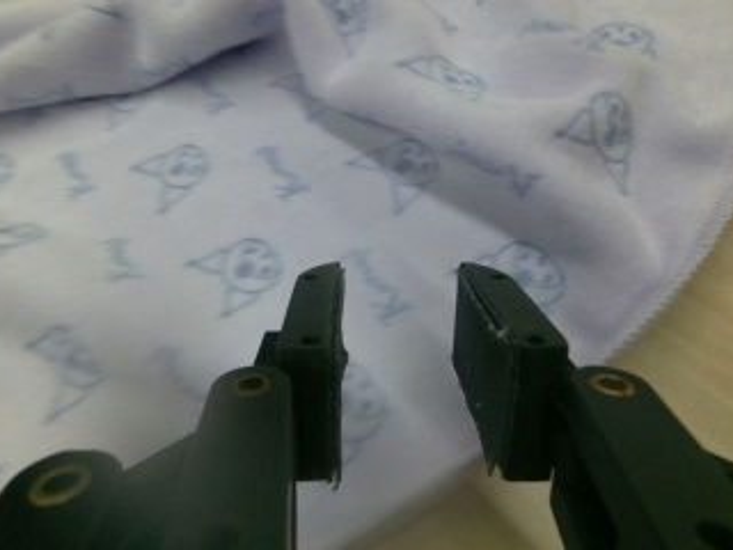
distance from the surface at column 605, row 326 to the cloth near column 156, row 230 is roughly 0.13 meters
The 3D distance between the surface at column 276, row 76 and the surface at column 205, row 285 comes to 0.09 meters.
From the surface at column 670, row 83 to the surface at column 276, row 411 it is 0.15 meters.
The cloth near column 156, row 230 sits 0.16 meters from the camera.
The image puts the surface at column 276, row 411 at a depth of 0.06 meters.
